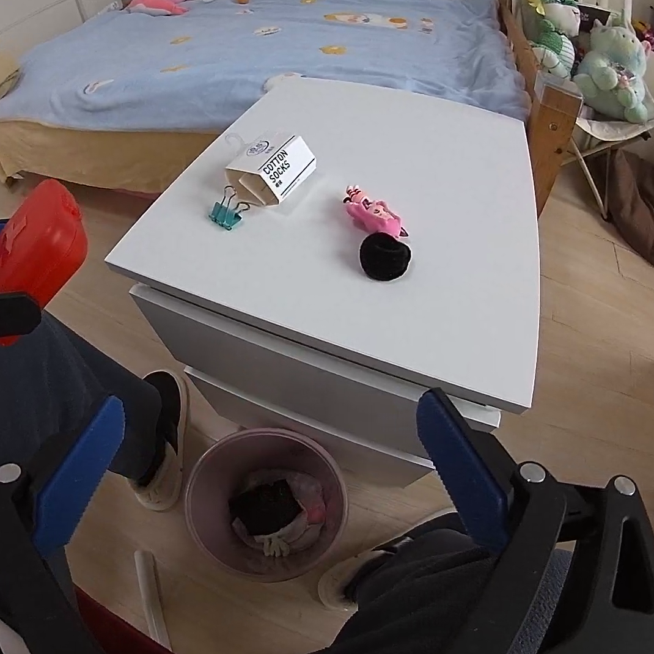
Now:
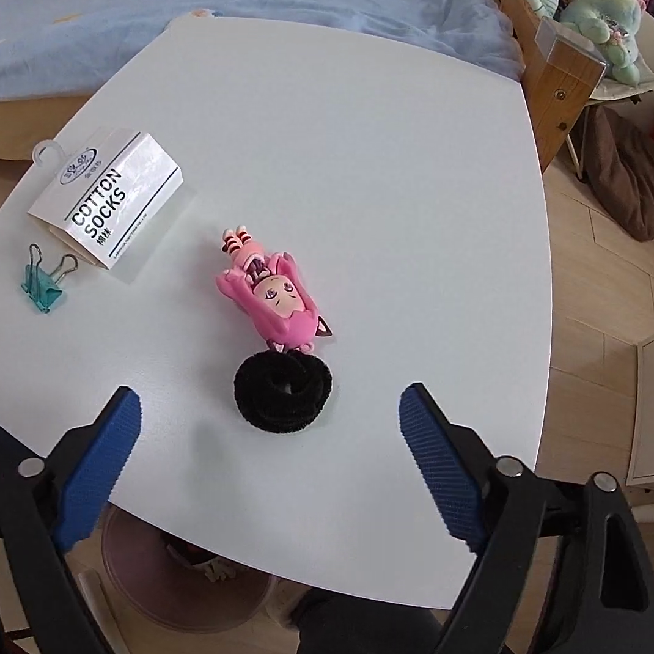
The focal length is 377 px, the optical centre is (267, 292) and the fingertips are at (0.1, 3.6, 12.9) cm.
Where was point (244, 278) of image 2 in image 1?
[361, 205]
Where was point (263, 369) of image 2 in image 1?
[374, 241]
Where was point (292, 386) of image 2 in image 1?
[391, 248]
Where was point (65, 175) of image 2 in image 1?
[249, 152]
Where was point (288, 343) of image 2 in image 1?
[386, 232]
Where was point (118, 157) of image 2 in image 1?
[285, 145]
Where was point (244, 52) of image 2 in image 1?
[338, 103]
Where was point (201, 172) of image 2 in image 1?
[324, 165]
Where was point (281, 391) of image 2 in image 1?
[385, 251]
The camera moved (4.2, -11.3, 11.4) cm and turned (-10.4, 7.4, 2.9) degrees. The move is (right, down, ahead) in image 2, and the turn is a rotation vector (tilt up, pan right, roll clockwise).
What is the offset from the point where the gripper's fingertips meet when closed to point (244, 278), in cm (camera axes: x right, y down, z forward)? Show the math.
Match in image 1: (361, 205)
Lens distortion: small
Corrected for the turn = (361, 205) rotated by (10.4, -7.4, -2.9) degrees = (308, 128)
Parallax in y = 128 - 278 = -150 px
Pixels from centre = 128 - 292 = -164 px
Depth = (focal length × move down - pixels from centre × move ahead) / parallax = (377 × (-11.3) - (-164) × 11.4) / (-150) = (-4260.1 - (-1869.6)) / (-150) = -2390.5 / (-150) = 15.9 cm
Right of the camera = (x - centre x) × depth / focal length = (244 - 267) × 15.9 / 377 = -1.0 cm
Down from the camera = (y - centre y) × depth / focal length = (278 - 292) × 15.9 / 377 = -0.6 cm
Offset = (right, down, depth) - fingertips = (-1.0, -0.6, 15.9) - (0.1, 3.6, 12.9) = (-1.1, -4.2, 3.0) cm
Would closing now pinch that exact spot? no
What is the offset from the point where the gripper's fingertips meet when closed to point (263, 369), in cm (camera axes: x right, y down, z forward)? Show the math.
Match in image 1: (374, 241)
Lens distortion: small
Corrected for the turn = (374, 241) rotated by (10.4, -7.4, -2.9) degrees = (322, 167)
Parallax in y = 167 - 369 = -202 px
Pixels from centre = 167 - 292 = -125 px
Depth = (focal length × move down - pixels from centre × move ahead) / parallax = (377 × (-11.3) - (-125) × 11.4) / (-202) = (-4260.1 - (-1425)) / (-202) = -2835.1 / (-202) = 14.0 cm
Right of the camera = (x - centre x) × depth / focal length = (263 - 267) × 14.0 / 377 = -0.1 cm
Down from the camera = (y - centre y) × depth / focal length = (369 - 292) × 14.0 / 377 = 2.9 cm
Offset = (right, down, depth) - fingertips = (-0.1, 2.9, 14.0) - (0.1, 3.6, 12.9) = (-0.2, -0.7, 1.1) cm
Would closing now pinch that exact spot? maybe
